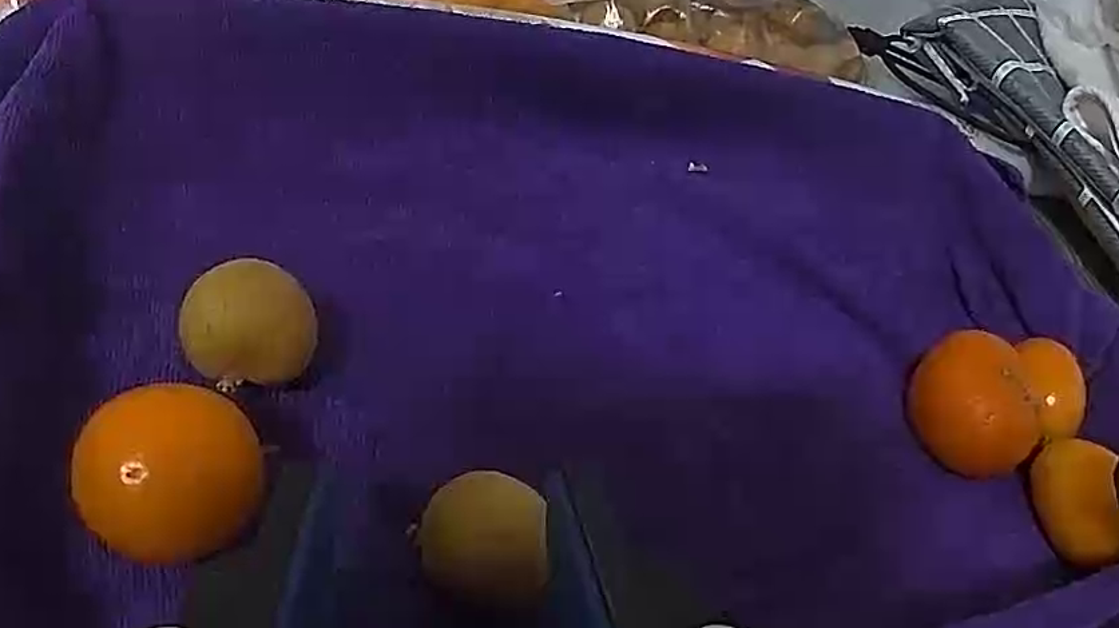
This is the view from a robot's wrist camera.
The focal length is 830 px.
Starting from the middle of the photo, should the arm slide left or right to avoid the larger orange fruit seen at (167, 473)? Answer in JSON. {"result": "right"}
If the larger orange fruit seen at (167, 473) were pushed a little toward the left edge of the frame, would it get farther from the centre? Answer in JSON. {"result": "yes"}
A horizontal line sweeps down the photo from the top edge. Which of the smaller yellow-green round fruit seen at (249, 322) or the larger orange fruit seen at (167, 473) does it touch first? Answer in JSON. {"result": "the smaller yellow-green round fruit"}
